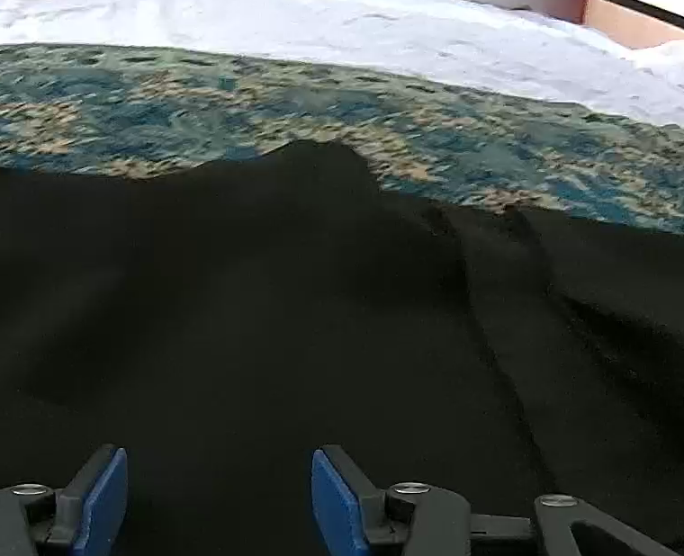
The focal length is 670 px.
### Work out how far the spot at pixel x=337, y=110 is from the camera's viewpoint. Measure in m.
Around 0.53 metres

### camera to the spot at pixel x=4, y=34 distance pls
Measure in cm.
Around 63 centimetres

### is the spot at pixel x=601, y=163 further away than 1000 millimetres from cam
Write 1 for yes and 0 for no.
0

